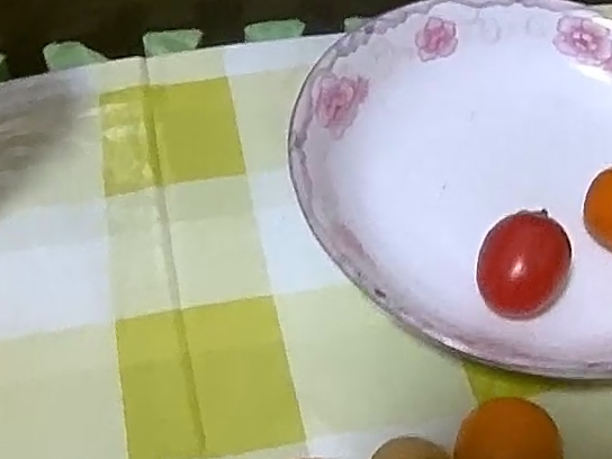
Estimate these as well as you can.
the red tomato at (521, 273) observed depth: 26 centimetres
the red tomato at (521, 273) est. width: 3 centimetres
